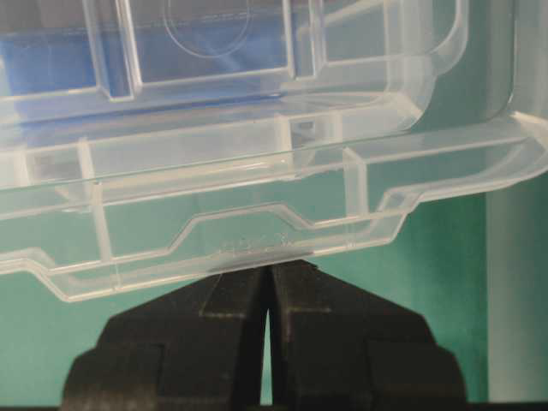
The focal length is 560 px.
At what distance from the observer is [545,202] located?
1.160ft
